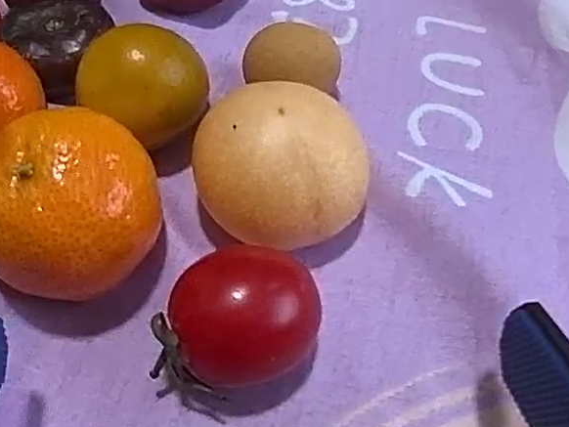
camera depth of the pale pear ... 138 millimetres.
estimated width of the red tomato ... 32 millimetres.
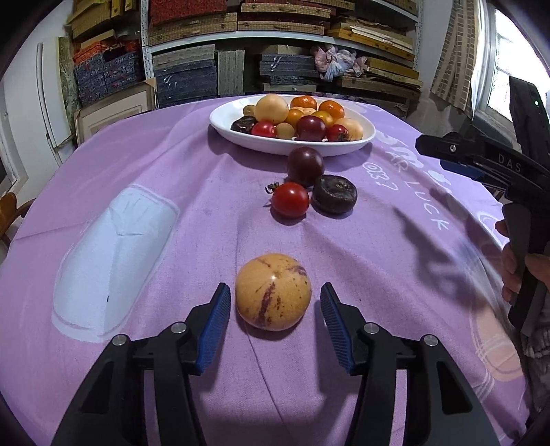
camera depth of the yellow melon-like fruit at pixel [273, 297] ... 98 millimetres.
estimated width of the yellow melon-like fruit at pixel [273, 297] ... 41 millimetres.
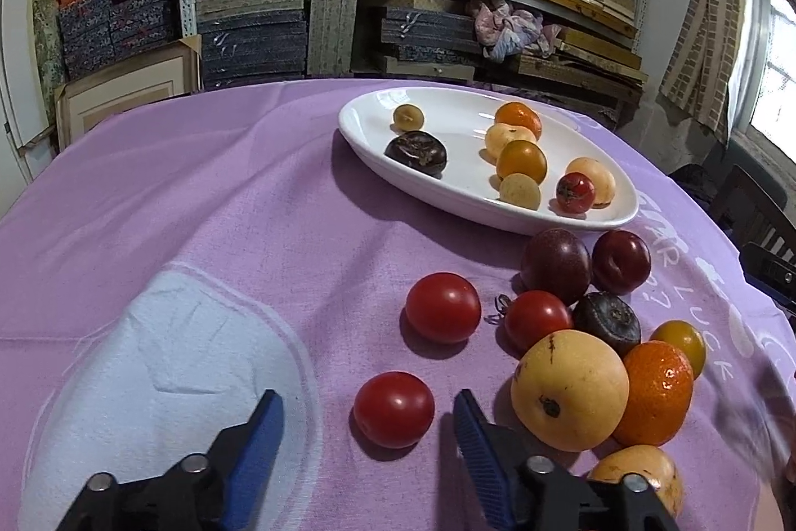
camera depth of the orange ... 96 millimetres.
